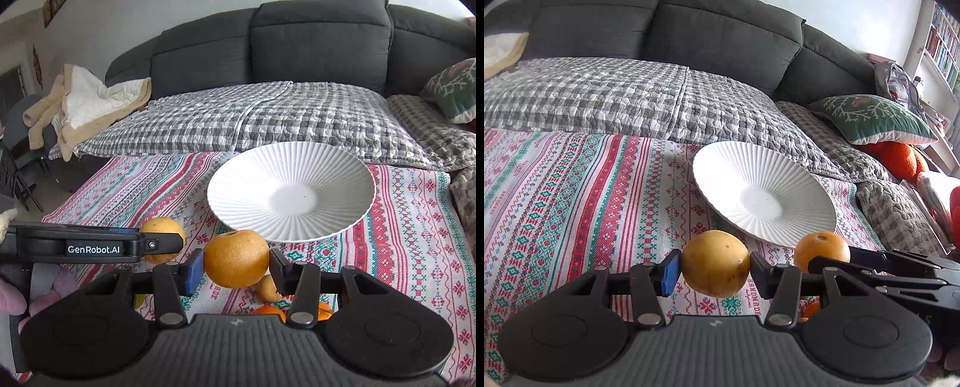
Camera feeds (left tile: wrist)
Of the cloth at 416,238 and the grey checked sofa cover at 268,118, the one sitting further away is the grey checked sofa cover.
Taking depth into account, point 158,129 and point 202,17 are 0.944 metres apart.
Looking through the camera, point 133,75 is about 1.060 metres away.
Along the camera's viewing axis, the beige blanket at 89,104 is 0.945 metres out.
